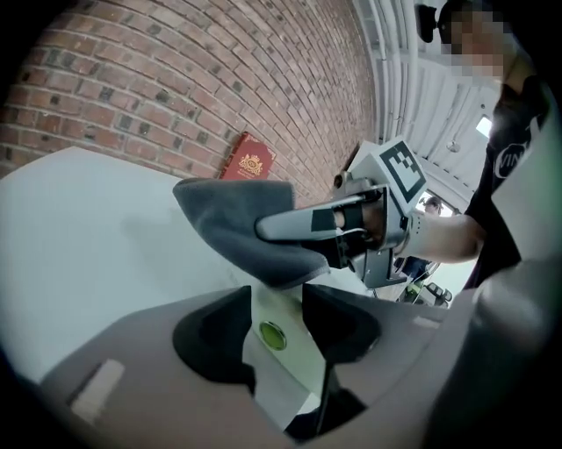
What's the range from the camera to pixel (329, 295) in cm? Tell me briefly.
Roughly 7.0 centimeters from the viewpoint.
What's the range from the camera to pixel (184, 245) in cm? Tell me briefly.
Roughly 17.5 centimeters from the viewpoint.
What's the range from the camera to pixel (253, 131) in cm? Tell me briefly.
Roughly 51.4 centimeters from the viewpoint.
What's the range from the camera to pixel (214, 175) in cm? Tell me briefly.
Roughly 51.1 centimeters from the viewpoint.
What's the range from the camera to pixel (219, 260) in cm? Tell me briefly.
Roughly 19.3 centimeters from the viewpoint.
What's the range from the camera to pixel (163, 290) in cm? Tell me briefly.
Roughly 10.0 centimeters from the viewpoint.
